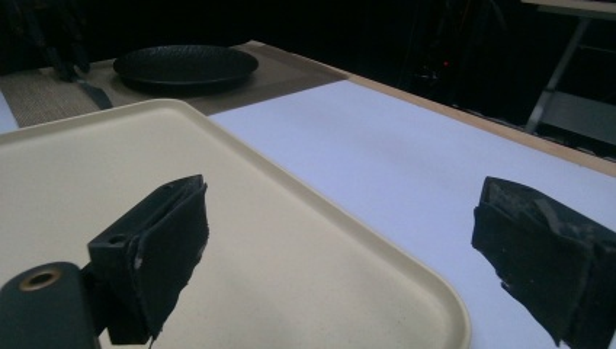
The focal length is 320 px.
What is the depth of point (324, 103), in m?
0.44
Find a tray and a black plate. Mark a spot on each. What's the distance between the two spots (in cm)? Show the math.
Tray: pixel (304, 284), depth ≈ 19.1 cm
Black plate: pixel (177, 66), depth ≈ 50.7 cm
Difference across the image ≈ 31.7 cm
Depth difference = 50.7 - 19.1 = 31.6 cm
Distance = sqrt(difference across the image^2 + depth difference^2) = sqrt(31.7^2 + 31.6^2) = 44.8 cm
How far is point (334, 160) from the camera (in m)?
0.32
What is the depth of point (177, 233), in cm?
7.1
